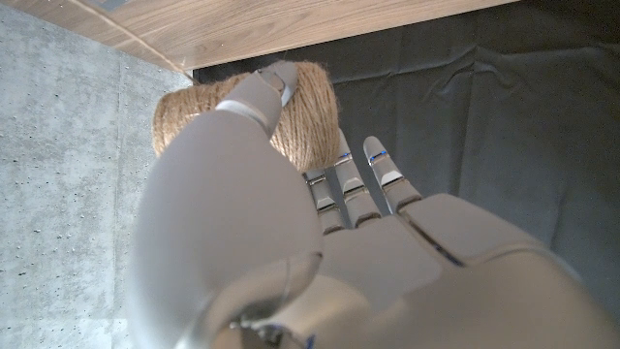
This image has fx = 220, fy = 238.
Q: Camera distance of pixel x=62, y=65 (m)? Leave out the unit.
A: 0.542
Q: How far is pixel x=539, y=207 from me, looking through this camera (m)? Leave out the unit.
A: 0.286
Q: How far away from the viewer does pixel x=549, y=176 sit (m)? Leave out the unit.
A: 0.281
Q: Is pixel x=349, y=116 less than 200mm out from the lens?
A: no
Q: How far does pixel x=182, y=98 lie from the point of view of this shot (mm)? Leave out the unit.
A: 126
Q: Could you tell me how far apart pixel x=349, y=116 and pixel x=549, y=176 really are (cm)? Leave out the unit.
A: 29.8
